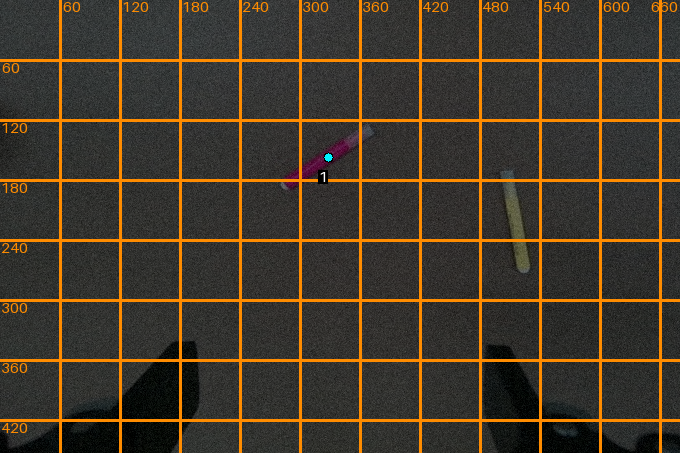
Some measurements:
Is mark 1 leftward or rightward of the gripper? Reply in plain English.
I'd say left.

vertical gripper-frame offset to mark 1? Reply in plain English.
Shift 3.4 centimetres up to line up.

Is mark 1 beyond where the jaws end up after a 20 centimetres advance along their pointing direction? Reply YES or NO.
YES

